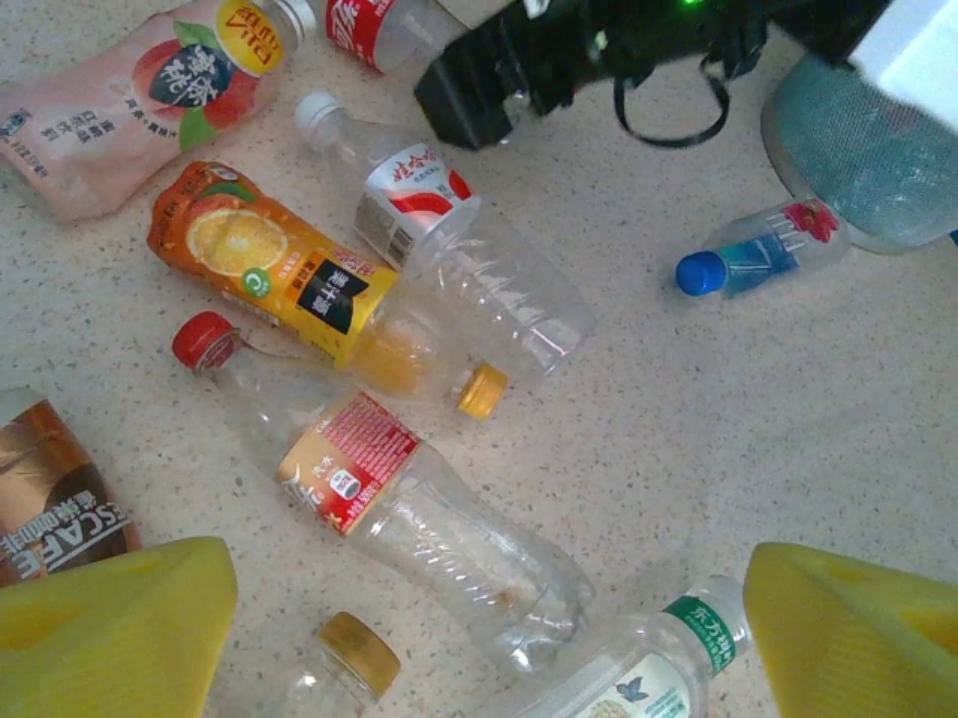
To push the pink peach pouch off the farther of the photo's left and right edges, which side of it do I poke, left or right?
left
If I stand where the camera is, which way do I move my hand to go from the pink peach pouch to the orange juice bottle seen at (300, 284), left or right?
right
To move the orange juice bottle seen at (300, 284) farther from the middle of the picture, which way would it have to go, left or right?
left
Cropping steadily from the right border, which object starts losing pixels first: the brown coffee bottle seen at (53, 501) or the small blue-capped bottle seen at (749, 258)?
the small blue-capped bottle
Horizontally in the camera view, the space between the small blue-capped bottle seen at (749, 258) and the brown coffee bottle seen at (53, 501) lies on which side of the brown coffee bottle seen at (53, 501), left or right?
right
